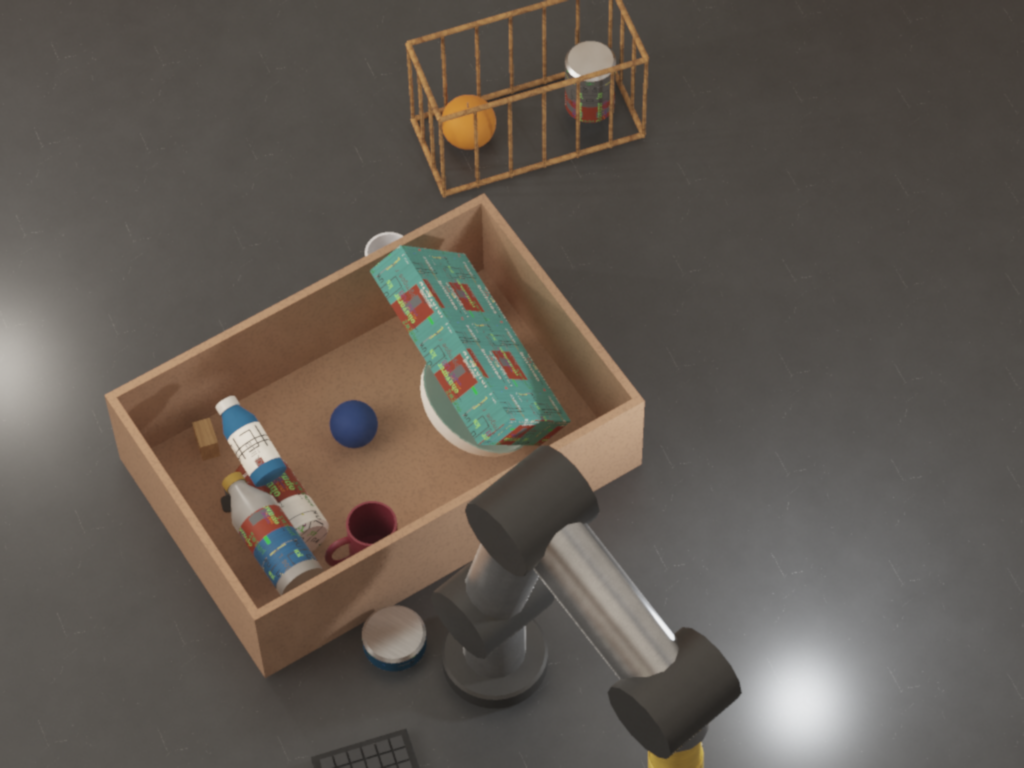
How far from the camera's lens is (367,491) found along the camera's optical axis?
4196 mm

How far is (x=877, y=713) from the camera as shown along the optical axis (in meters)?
4.018

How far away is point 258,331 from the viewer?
4.162 meters

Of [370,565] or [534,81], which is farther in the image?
[534,81]

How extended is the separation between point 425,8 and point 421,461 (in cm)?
79.1

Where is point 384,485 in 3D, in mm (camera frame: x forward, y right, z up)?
(4201, -175, -139)

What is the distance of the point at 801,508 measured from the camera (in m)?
4.177

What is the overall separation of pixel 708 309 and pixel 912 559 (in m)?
0.481

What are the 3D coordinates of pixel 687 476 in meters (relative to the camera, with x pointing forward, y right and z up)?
(4.206, 0.241, -0.127)

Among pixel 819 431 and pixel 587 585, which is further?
pixel 819 431

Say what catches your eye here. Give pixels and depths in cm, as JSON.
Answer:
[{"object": "ball", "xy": [353, 424], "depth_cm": 418.0}, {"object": "block", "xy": [206, 439], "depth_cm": 419.8}]

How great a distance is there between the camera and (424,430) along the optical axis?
4.245 m

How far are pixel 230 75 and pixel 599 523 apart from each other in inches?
36.84

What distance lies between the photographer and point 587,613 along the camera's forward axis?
3561 mm

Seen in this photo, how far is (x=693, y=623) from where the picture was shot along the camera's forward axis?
4089 millimetres

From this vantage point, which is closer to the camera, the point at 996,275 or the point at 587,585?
the point at 587,585

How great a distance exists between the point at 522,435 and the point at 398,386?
0.889 ft

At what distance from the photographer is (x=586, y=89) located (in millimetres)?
4441
